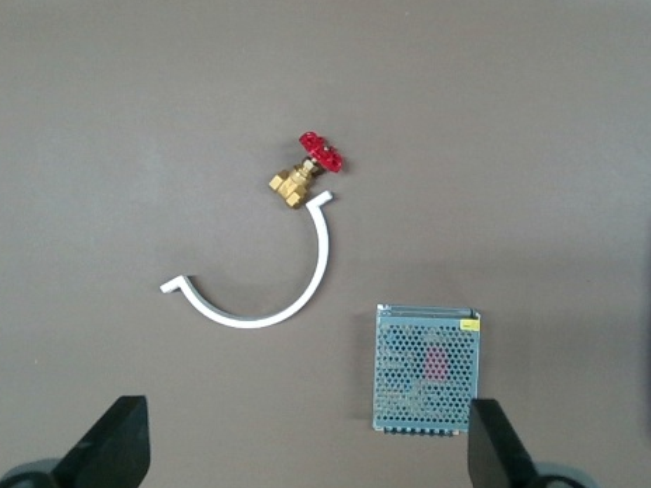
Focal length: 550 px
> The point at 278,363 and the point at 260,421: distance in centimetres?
6
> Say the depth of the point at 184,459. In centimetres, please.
59
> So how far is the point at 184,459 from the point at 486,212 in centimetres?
41
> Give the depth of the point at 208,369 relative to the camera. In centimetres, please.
59
